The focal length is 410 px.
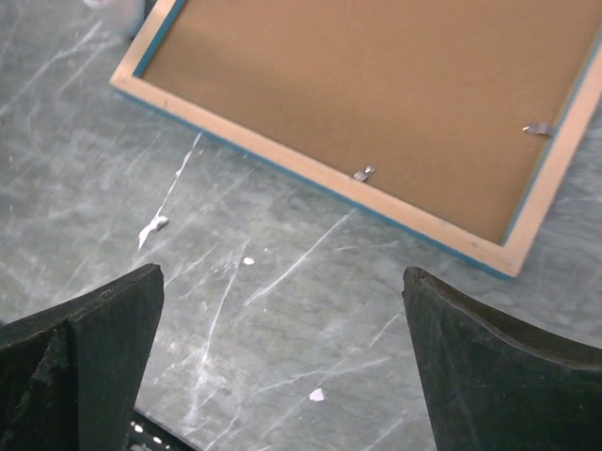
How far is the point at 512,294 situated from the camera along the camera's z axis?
0.907 feet

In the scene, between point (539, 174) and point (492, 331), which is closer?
point (492, 331)

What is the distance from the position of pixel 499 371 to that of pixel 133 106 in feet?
1.128

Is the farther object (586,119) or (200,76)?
(200,76)

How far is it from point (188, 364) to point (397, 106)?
24.4 centimetres

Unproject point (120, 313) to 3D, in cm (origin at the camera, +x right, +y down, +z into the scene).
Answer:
(-5.1, 2.5, 11.4)

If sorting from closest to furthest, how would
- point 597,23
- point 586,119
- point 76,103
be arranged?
point 586,119
point 597,23
point 76,103

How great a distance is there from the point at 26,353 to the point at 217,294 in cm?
23.0

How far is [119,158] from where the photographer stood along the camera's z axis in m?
0.335

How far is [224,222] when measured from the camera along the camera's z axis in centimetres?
31.3

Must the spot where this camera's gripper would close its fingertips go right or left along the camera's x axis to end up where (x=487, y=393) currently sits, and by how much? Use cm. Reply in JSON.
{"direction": "right", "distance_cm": 4.5}

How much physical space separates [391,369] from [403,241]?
8.8cm

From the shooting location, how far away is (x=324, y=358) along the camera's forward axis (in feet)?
0.937

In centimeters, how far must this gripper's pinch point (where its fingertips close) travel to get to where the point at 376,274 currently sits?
15.5

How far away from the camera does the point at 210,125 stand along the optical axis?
309mm

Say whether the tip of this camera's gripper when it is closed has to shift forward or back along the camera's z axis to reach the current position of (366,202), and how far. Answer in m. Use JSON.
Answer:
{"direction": "forward", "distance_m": 0.133}

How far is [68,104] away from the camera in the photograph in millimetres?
350

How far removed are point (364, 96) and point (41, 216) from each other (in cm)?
28.0

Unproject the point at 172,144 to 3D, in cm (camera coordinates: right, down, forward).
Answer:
(-10.5, -6.6, 33.0)

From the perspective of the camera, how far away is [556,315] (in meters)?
0.270

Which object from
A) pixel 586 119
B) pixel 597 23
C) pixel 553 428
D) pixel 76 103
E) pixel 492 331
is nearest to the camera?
pixel 553 428

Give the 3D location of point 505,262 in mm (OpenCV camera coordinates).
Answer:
(131, 24, 262)

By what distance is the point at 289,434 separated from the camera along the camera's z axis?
11.03 inches

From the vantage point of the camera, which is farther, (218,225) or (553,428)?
(218,225)

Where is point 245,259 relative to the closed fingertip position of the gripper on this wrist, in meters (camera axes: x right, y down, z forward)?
(-0.034, 0.008, 0.156)

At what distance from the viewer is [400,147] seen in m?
0.295

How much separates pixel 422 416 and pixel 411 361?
0.118 feet
